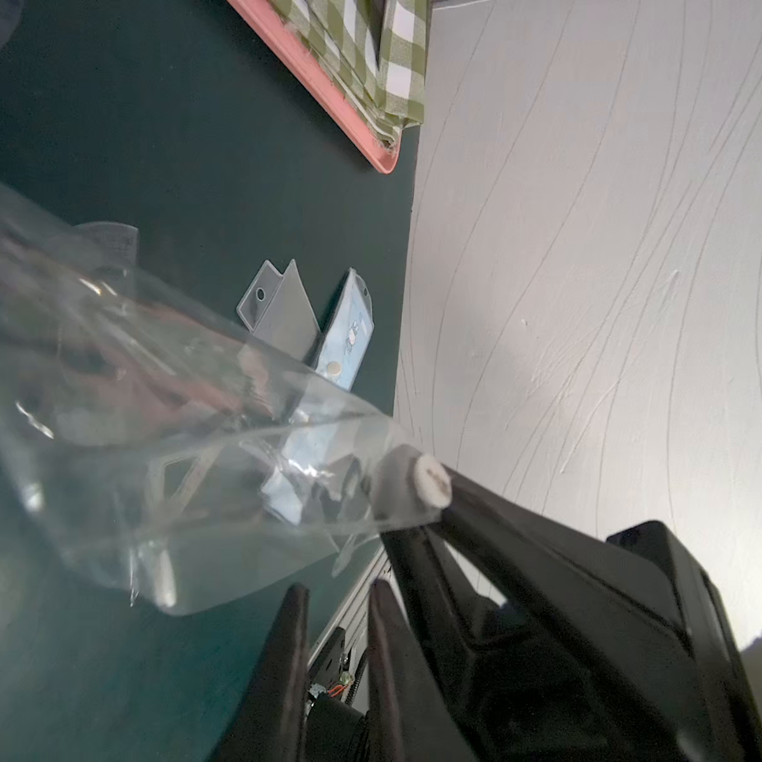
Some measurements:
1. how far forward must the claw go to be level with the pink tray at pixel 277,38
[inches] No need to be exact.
9 inches
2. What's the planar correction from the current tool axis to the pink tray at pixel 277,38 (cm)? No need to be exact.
Left 3 centimeters, up 14 centimeters
